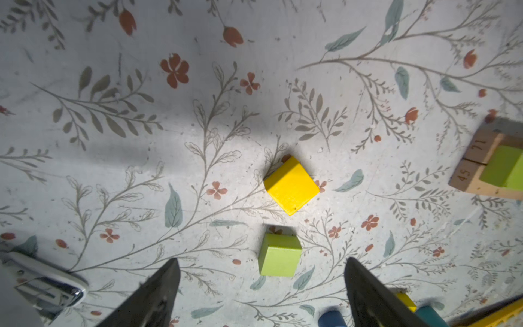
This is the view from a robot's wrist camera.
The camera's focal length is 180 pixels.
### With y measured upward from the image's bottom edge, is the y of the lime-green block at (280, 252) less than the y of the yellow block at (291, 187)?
Yes

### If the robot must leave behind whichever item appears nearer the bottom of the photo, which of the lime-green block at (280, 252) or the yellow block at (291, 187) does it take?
The yellow block

